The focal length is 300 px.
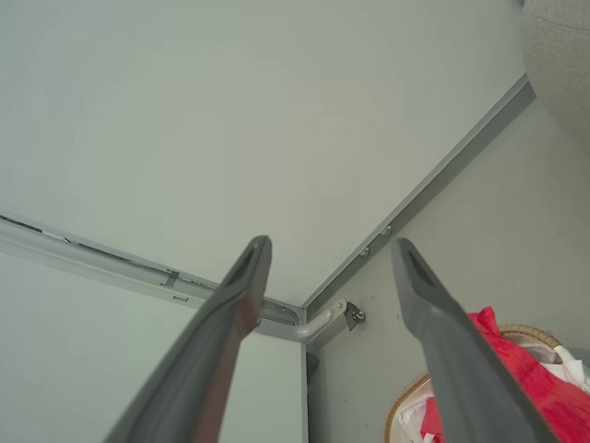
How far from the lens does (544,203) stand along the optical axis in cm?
46.5

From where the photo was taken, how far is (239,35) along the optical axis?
1.682 feet

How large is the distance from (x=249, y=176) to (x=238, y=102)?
0.162 meters

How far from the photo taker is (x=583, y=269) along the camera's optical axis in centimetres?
37.9

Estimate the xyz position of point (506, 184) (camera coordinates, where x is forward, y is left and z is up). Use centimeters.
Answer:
(54.9, -40.9, 7.2)

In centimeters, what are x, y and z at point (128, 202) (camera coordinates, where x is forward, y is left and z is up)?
(70.8, 37.3, 4.4)

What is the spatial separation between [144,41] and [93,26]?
75mm

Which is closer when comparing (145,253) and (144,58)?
(144,58)

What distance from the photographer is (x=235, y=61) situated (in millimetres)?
537

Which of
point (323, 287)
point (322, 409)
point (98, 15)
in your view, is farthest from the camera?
point (323, 287)

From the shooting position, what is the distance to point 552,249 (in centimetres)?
42.8

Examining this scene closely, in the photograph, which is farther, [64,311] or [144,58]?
[64,311]

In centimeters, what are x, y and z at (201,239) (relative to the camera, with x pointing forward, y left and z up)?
(79.3, 23.6, -4.6)

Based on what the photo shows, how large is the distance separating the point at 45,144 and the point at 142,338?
43.7cm

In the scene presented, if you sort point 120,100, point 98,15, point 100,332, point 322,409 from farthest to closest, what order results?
point 322,409 → point 100,332 → point 120,100 → point 98,15

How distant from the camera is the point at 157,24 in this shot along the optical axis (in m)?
0.494

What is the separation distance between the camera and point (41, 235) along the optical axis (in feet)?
2.330

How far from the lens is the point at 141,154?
2.085 feet

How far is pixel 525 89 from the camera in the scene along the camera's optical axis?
0.538 m

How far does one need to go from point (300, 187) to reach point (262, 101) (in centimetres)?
20.4

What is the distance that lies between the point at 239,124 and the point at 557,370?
0.603 m

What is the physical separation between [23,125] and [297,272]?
2.208ft

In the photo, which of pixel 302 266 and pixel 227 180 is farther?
pixel 302 266
